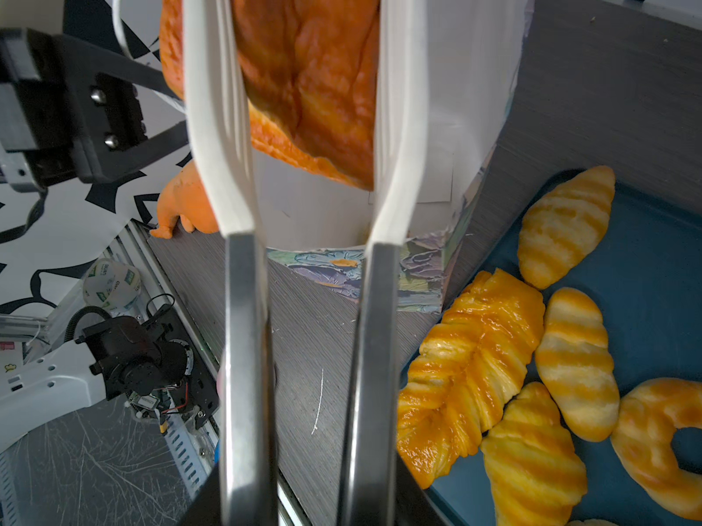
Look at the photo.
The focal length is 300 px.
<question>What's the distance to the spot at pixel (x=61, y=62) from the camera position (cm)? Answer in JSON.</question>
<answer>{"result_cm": 13.0}</answer>
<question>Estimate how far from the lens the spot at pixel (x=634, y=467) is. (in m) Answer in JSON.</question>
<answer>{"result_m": 0.291}</answer>
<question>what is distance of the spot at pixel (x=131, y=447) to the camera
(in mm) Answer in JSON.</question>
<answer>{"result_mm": 429}</answer>
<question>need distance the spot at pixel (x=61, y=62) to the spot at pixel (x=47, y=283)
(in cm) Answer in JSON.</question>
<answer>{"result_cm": 61.7}</answer>
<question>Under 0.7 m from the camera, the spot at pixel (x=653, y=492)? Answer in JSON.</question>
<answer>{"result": true}</answer>
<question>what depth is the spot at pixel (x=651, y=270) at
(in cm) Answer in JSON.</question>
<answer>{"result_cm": 34.2}</answer>
